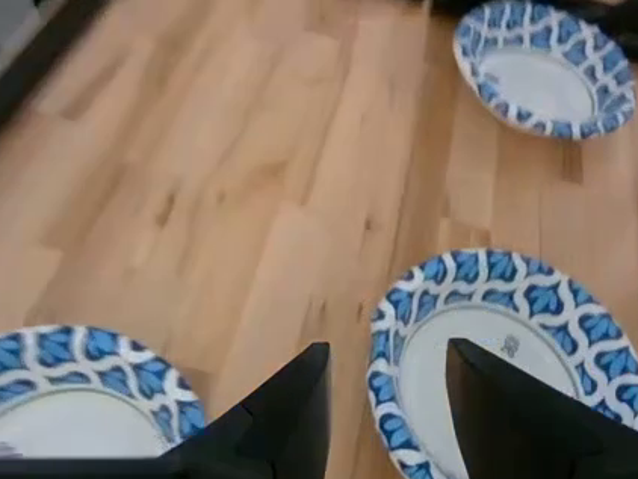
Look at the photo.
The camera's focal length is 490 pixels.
Prompt: distance gripper fingertips→the bowl at column 546, row 358?
(A) 46.7 cm
(B) 28.3 cm
Response: B

